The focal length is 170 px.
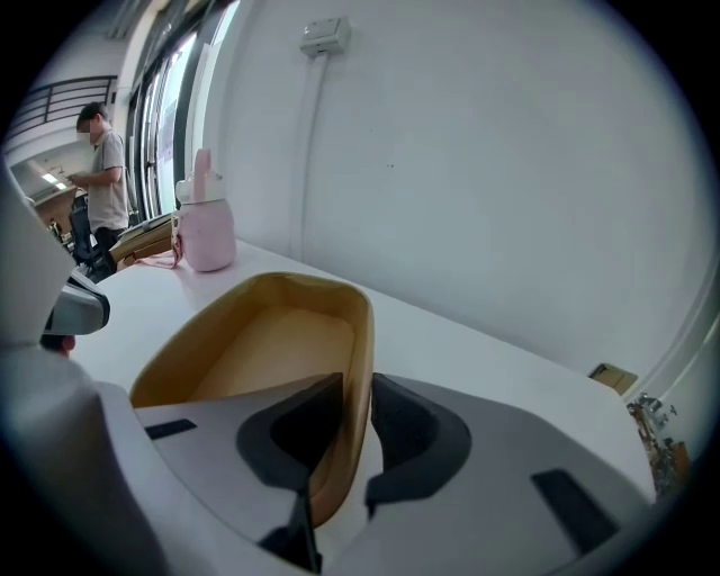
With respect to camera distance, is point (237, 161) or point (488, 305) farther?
point (237, 161)

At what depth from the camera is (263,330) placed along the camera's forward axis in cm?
14.5

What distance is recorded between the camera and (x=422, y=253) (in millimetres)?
299

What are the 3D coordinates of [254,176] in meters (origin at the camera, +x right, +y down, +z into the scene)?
(-0.250, -0.272, 0.331)

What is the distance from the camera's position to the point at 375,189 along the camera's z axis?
28.0cm

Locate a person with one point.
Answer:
(107, 186)

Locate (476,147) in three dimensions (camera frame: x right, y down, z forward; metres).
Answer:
(0.191, -0.226, 0.193)

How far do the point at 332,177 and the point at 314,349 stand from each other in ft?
1.010

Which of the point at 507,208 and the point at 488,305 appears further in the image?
the point at 488,305

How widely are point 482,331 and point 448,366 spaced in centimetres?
20.9

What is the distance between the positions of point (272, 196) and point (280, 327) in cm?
34.3

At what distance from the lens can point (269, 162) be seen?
0.307 meters

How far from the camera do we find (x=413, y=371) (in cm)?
16.5

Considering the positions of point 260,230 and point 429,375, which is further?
point 260,230

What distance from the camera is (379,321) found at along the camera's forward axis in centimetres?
22.6

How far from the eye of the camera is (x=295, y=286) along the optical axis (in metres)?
0.154

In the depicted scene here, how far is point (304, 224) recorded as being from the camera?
356 mm

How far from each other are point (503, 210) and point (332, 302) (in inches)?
12.15
